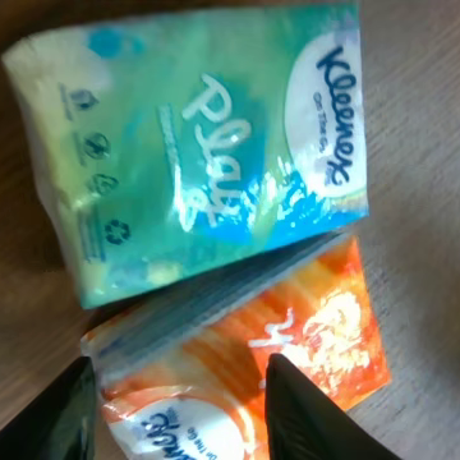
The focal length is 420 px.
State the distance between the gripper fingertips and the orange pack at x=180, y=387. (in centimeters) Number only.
0.2

